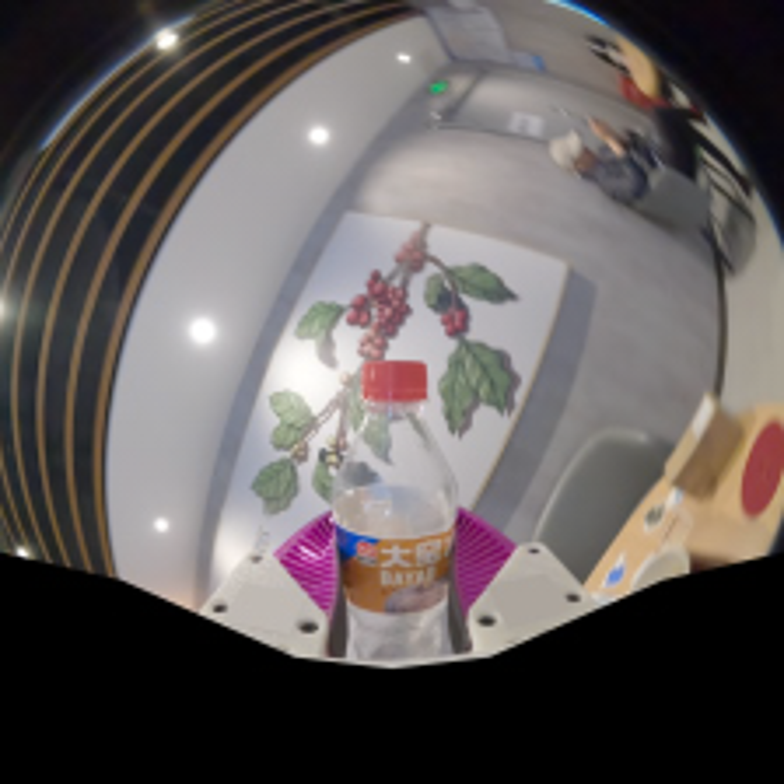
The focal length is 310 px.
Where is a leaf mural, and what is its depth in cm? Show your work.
Pixel: (477, 372)
Opposite edges: (442, 394), (504, 368)
Size in the image = sqrt((504 - 442)**2 + (394 - 368)**2) = 67 px
Actual size ~ 26.3 cm
Depth = focal length * actual size / size in the image = 310 * 26.3 / 67 = 121.7 cm
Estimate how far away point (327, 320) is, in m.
1.47
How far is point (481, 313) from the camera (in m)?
1.19
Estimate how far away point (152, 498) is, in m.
1.32
